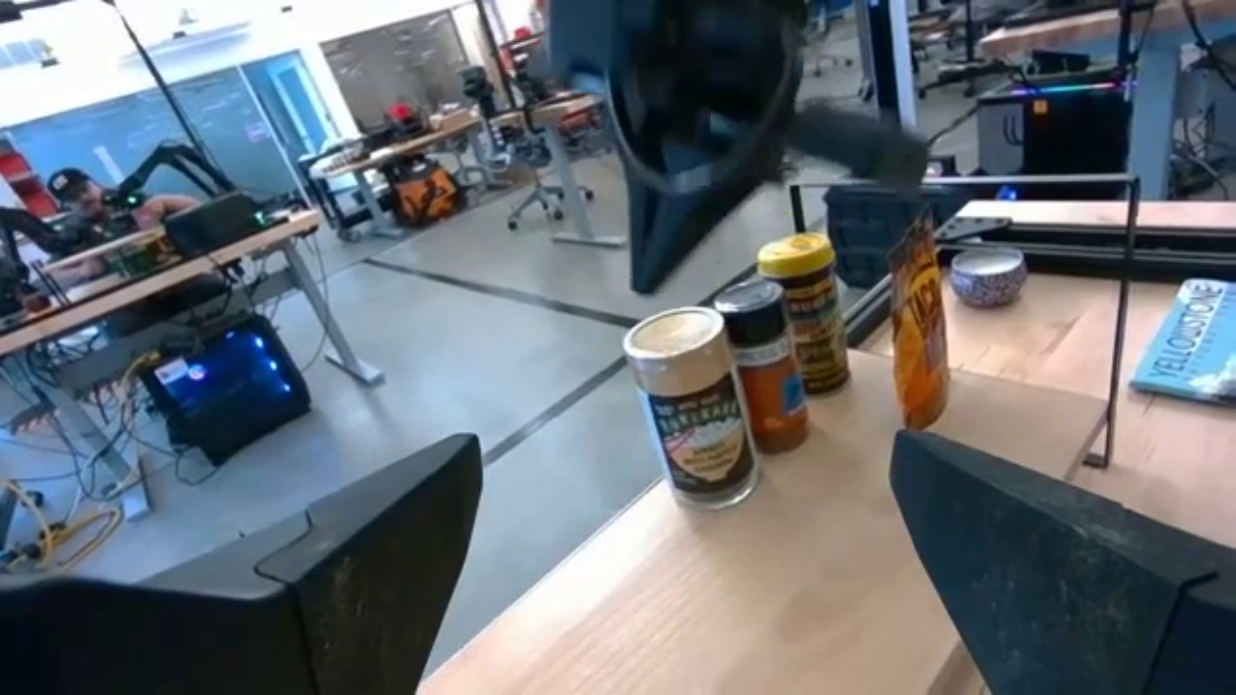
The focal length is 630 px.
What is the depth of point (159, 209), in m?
2.394
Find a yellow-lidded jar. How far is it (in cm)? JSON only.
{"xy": [796, 261], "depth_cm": 40.6}
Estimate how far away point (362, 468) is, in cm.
229.6
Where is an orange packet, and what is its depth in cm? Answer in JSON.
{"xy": [920, 336], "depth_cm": 36.6}
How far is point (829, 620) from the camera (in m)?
0.298
